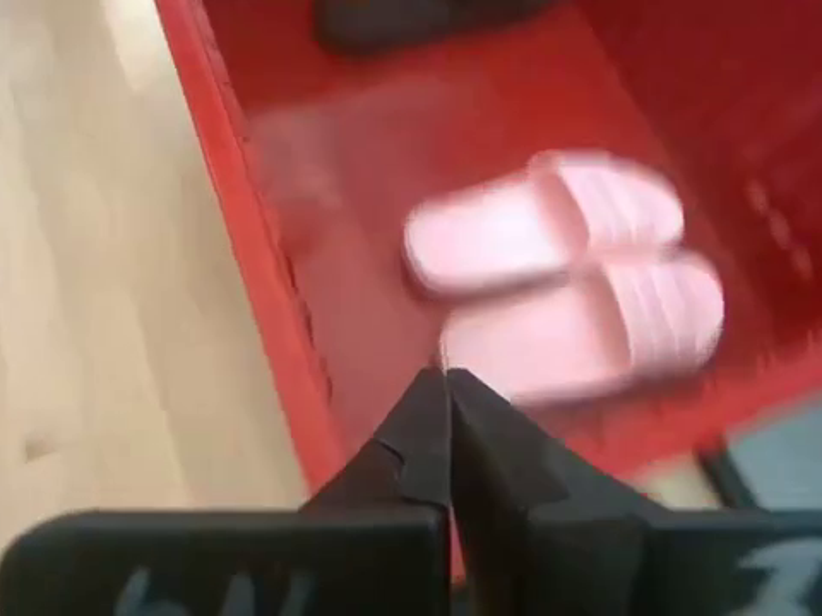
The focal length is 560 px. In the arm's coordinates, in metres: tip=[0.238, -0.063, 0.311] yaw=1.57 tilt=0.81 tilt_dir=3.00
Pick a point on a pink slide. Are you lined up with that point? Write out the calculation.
Pink slide: at (584, 207)
Where the gripper would land, going straight down: (350, 522)
Offset right in the image ~ 0.175 m
Offset up in the image ~ 0.234 m
Image right, in the arm's axes = (cos(yaw), sin(yaw)) = (cos(1.57), sin(1.57)) = (0.001, 1.000)
Image up, in the arm's axes = (-sin(yaw), cos(yaw)) = (-1.000, 0.001)
Move = offset right * image right + offset up * image up = 0.175 * (0.001, 1.000) + 0.234 * (-1.000, 0.001) = (-0.234, 0.175) m
Target = tip + move = (0.238, -0.063) + (-0.234, 0.175) = (0.004, 0.112) m
Length of the move = sqrt((-0.234)**2 + 0.175**2) = 0.292 m
Lined up (within 0.02 m)? 0.292 >= 0.02, so no
